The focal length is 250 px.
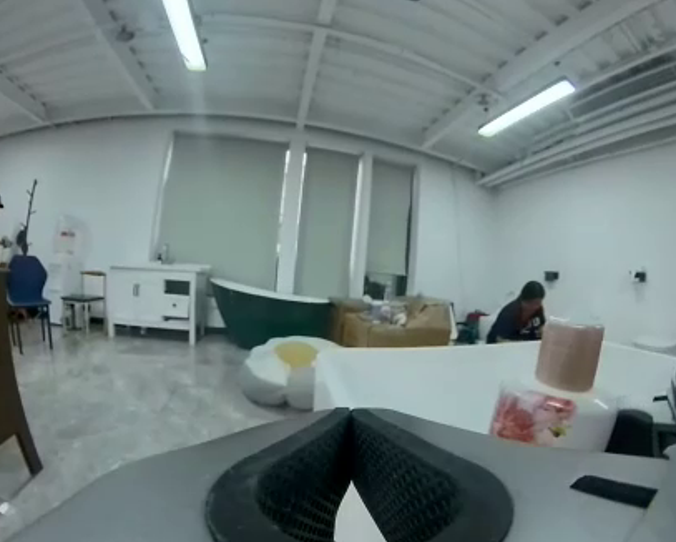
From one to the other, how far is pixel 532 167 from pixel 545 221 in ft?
2.448

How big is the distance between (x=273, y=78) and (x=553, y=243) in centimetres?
381.2

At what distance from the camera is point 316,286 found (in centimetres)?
310.2

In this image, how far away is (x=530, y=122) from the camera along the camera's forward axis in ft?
7.447

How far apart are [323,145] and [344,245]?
4.359ft

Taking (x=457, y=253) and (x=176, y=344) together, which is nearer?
(x=176, y=344)

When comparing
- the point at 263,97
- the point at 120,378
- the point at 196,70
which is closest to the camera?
the point at 120,378

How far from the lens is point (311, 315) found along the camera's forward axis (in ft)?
7.834

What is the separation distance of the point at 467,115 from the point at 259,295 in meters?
2.812

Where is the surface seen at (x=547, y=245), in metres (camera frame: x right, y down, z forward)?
(2.734, -0.375, 2.709)

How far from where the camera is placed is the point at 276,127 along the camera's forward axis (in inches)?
114.25

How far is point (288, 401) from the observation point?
1268 mm

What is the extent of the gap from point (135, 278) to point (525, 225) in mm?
4823

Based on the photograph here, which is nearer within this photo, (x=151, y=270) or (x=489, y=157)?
(x=151, y=270)

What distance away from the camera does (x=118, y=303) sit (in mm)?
2023

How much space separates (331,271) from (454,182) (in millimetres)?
2287

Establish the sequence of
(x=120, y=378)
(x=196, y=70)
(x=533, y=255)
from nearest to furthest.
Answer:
(x=120, y=378) < (x=196, y=70) < (x=533, y=255)

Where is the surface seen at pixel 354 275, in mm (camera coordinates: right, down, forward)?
(212, 52, 3172)

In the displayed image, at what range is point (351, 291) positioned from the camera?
10.460ft

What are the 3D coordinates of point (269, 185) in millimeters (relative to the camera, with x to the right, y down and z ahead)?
(-830, -1052, 2943)

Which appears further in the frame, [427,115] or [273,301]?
[427,115]

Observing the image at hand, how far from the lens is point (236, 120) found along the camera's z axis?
2.774m

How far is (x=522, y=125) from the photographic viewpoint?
237.5 cm
